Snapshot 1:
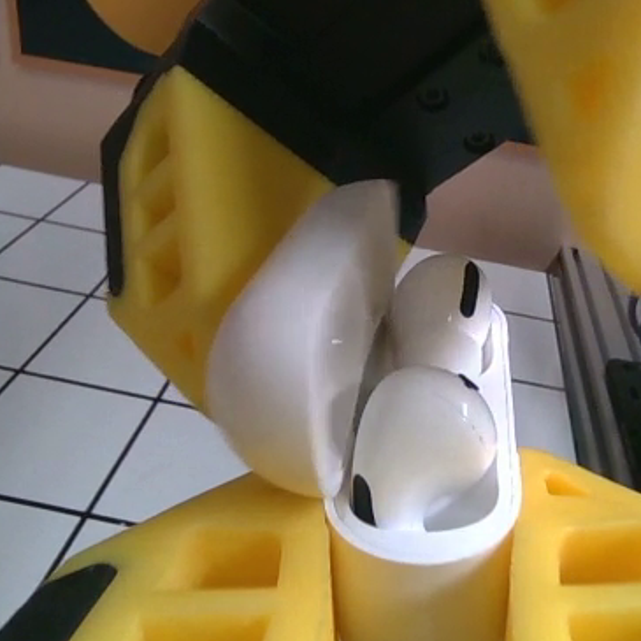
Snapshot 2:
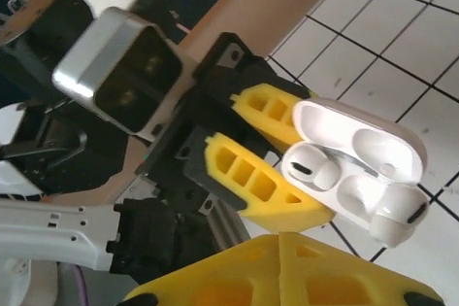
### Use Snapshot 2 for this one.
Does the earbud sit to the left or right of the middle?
right

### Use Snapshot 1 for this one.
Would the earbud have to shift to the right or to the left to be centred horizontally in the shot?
left

